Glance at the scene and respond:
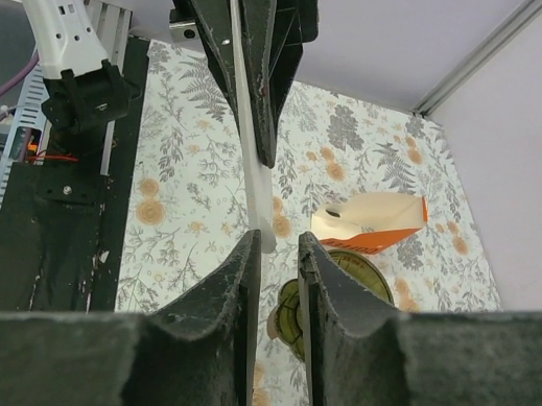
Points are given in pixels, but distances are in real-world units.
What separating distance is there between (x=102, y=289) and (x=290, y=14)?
436mm

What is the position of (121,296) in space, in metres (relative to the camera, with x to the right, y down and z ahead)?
(-0.185, 0.117, 0.516)

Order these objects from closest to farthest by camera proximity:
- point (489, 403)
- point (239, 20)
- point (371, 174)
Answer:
point (489, 403) → point (239, 20) → point (371, 174)

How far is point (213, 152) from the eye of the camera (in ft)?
2.228

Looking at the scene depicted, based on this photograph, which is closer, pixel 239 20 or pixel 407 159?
pixel 239 20

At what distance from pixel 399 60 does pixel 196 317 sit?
948 millimetres

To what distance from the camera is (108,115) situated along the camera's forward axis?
49.6 centimetres

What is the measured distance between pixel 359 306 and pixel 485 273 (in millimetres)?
846

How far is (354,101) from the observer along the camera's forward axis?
90.2 centimetres

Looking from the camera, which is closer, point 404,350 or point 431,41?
point 404,350

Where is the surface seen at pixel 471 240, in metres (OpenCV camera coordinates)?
(0.421, 0.079, 0.843)

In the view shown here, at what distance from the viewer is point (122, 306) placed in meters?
0.512

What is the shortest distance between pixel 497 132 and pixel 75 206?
0.814 m

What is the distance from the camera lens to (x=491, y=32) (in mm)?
849

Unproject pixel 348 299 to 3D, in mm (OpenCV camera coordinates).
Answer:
(16, 20, 86)

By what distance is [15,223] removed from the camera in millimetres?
502

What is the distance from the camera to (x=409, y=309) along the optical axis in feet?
2.267

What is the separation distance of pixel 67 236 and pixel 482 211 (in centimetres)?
79.2

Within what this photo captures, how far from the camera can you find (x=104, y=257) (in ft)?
1.754

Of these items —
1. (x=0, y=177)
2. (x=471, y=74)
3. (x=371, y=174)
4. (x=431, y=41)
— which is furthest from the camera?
(x=471, y=74)

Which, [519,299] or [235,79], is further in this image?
[519,299]

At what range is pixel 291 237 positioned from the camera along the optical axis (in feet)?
2.173

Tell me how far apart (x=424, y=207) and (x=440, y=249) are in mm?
219
